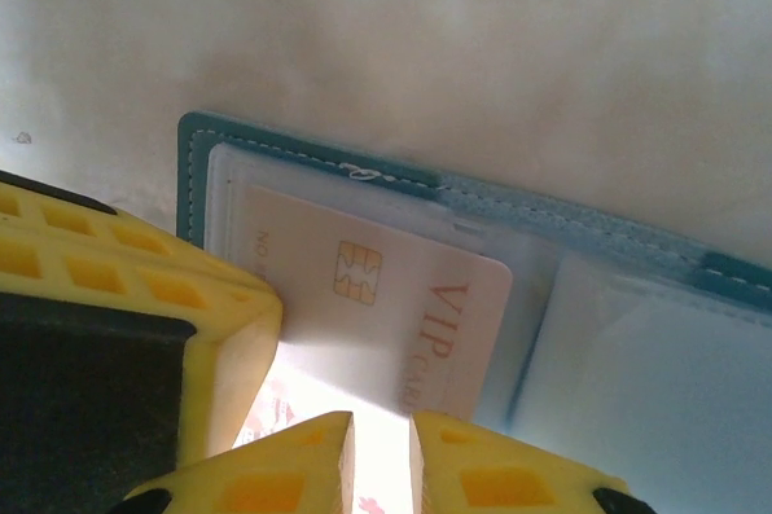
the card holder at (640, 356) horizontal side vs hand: Right.
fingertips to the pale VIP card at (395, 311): 0 centimeters to the right; 2 centimeters up; 1 centimeter forward.
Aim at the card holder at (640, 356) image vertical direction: Up.
